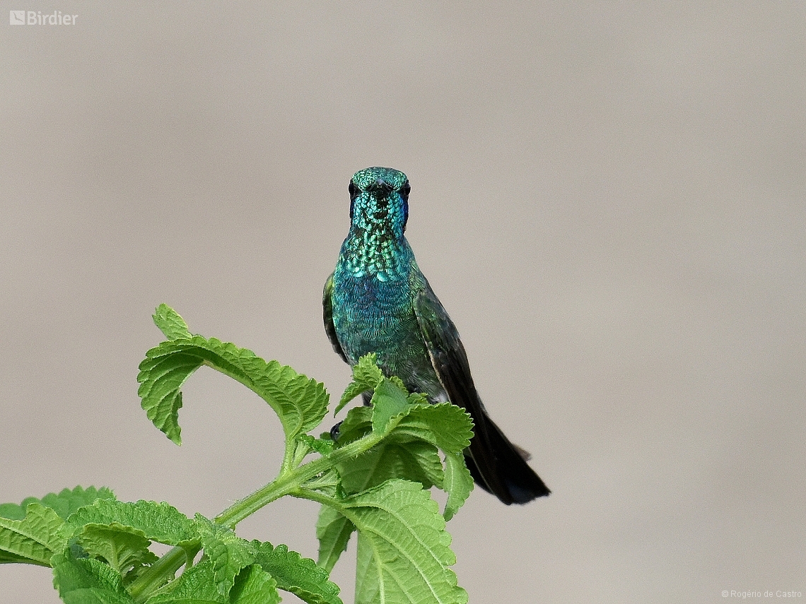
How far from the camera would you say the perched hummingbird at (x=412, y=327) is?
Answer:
41cm
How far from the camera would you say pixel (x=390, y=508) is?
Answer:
30cm
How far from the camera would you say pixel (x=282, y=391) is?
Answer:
29cm
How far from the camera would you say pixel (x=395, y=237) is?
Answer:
40cm
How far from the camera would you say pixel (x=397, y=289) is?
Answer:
41cm
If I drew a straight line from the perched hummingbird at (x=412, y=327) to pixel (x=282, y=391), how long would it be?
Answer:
13cm
